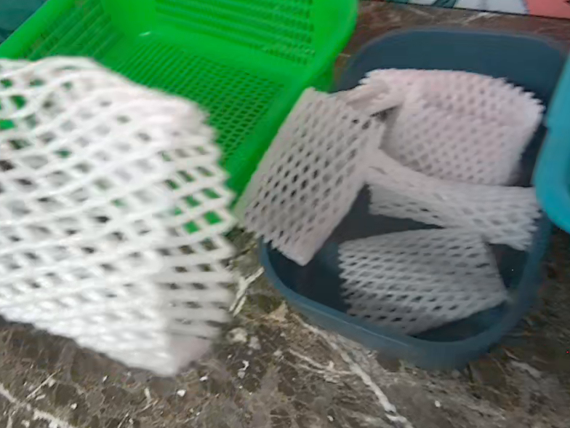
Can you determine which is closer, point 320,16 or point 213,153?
point 213,153

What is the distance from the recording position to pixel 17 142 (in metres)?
0.138

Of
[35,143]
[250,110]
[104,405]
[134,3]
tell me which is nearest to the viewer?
[35,143]

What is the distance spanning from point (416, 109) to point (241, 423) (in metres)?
0.226

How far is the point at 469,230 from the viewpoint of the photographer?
1.075 feet

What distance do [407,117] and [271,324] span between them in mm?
170

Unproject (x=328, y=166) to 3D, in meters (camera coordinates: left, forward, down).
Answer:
(-0.025, 0.318, -0.028)

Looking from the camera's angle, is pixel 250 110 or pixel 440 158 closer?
pixel 440 158

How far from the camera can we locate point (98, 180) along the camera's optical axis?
0.452 ft

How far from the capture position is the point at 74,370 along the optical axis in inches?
15.18

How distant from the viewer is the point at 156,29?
59.5cm

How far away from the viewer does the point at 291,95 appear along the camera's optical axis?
357 millimetres

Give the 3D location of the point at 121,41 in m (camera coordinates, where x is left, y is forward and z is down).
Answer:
(0.209, 0.595, -0.204)

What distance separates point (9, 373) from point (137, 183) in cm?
35.3

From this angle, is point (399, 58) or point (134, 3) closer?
point (399, 58)

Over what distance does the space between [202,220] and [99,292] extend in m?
0.036

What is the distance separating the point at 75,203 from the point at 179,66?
45.4 cm

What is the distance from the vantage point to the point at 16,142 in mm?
138

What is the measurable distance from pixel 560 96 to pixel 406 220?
12.2cm

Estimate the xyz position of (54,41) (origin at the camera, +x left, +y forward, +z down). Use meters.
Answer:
(0.269, 0.533, -0.187)

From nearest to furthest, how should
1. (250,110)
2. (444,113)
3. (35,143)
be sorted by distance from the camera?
(35,143)
(444,113)
(250,110)

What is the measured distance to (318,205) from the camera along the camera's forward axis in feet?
1.020

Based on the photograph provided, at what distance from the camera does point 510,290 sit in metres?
0.329
